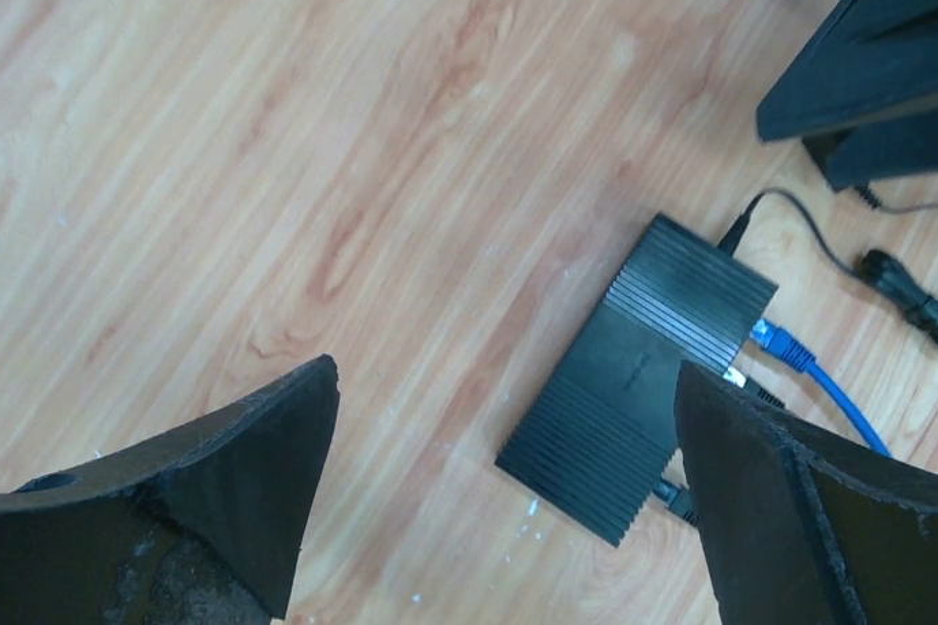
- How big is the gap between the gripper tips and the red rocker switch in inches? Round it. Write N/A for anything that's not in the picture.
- N/A
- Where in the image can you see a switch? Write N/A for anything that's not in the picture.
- 659,367
